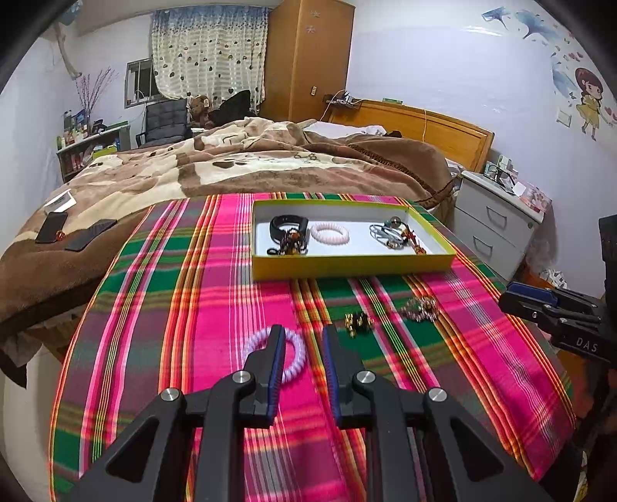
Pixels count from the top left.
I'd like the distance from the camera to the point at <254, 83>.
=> 1.956 meters
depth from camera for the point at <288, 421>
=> 0.146 meters
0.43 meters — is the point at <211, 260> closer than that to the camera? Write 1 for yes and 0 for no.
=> 1
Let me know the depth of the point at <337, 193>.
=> 0.663 meters
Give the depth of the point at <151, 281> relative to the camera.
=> 0.236 meters
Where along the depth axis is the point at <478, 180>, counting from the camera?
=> 0.729 meters
